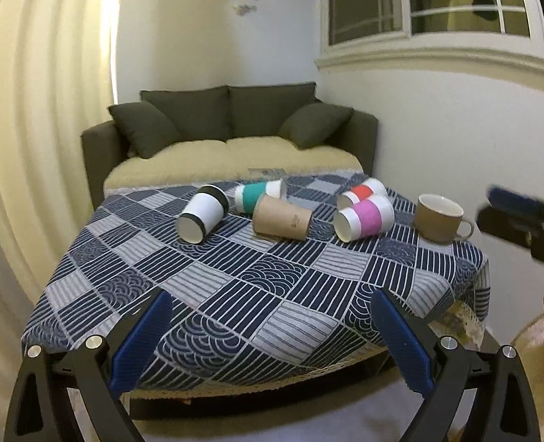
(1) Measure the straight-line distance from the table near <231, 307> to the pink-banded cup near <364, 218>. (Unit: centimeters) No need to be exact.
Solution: 25 centimeters
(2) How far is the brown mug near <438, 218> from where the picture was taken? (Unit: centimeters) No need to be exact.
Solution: 38 centimeters
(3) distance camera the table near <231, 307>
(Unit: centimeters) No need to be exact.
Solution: 28 centimeters
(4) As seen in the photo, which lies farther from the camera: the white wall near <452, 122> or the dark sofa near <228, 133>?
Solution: the dark sofa
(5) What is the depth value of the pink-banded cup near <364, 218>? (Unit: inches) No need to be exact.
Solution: 15 inches
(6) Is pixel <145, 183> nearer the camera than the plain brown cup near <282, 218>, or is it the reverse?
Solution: the plain brown cup near <282, 218>
